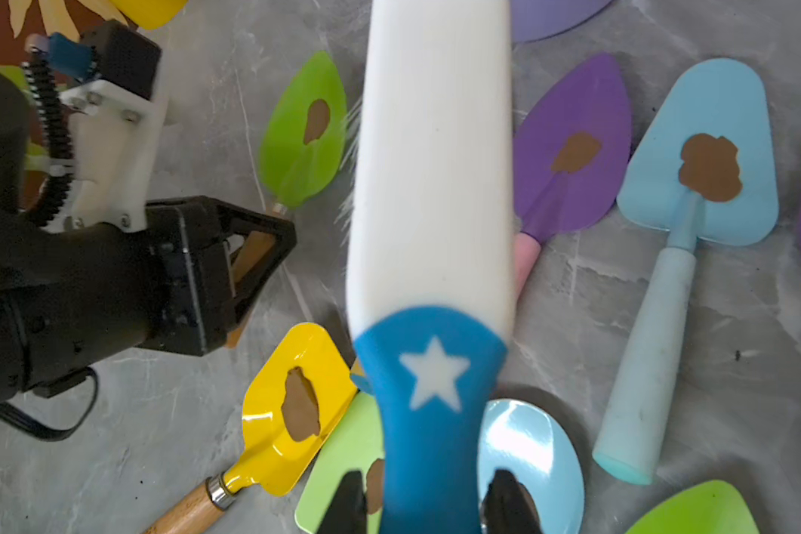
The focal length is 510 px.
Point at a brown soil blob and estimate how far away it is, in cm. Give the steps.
Position in the image: (712, 167)
Edges: (710, 135), (710, 201)
Apparent size = 201 - 135 = 66 px
Real size ≈ 3.3 cm
Depth = focal length * real size / apparent size = 510 * 3.3 / 66 = 25.5 cm
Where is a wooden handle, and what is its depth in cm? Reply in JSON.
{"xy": [193, 513], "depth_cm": 30.1}
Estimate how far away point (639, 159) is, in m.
0.28
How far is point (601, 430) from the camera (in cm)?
22.5
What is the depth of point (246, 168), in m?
0.42
